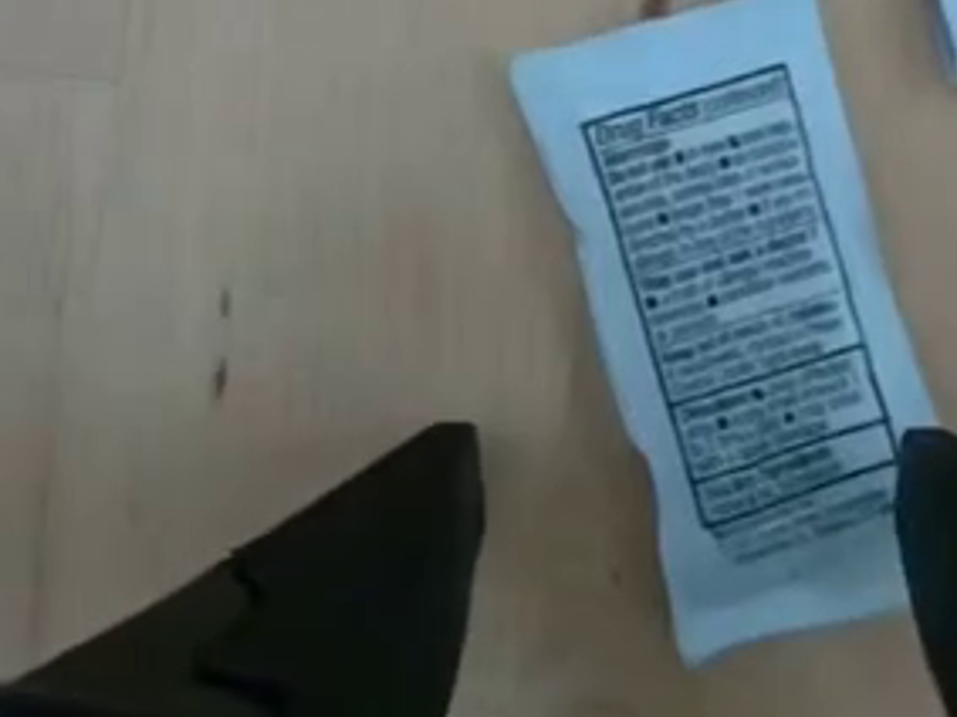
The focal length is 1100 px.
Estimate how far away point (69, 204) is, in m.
0.104
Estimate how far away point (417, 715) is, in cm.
9.4
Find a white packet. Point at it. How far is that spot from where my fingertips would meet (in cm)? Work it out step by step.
Where the fingertips would meet: at (652, 479), depth ≈ 11.0 cm
White packet: at (742, 312), depth ≈ 11.0 cm
Forward = object depth - fingertip depth = 11.0 - 11.0 = 0.0 cm
Right of the fingertips ≈ 0.9 cm
Down from the fingertips ≈ -1.7 cm
Distance = sqrt(forward^2 + right^2 + down^2) = sqrt(0.0^2 + 0.9^2 + (-1.7)^2) = 1.9 cm
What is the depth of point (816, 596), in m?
0.112
